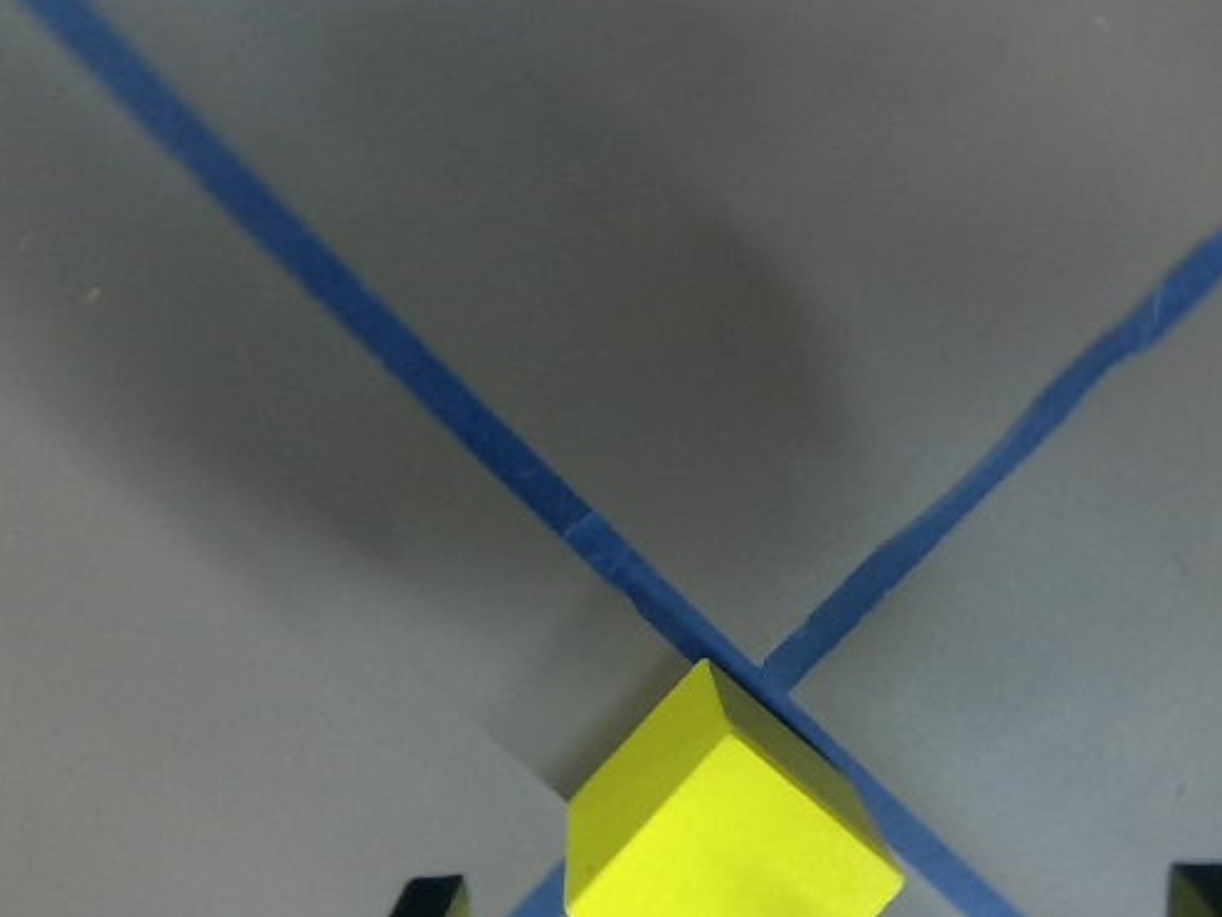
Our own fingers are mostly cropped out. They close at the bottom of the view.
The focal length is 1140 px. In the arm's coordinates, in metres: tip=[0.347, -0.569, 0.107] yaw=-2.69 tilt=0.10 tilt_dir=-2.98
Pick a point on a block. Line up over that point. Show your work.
Block: at (728, 861)
Where the gripper would land: (752, 728)
Error right in the picture ≈ -0.005 m
Error up in the picture ≈ -0.024 m
Picture right, in the arm's axes = (cos(yaw), sin(yaw)) = (cos(-2.69), sin(-2.69)) = (-0.900, -0.436)
Picture up, in the arm's axes = (-sin(yaw), cos(yaw)) = (0.436, -0.900)
Move = error right · picture right + error up · picture up = -0.005 · (-0.900, -0.436) + (-0.024) · (0.436, -0.900) = (-0.006, 0.024) m
Target = tip + move = (0.347, -0.569) + (-0.006, 0.024) = (0.341, -0.545) m
Length of the move = √((-0.006)² + 0.024²) = 0.025 m
Lined up to begin with (within 0.02 m)? 0.025 ≥ 0.02, so no
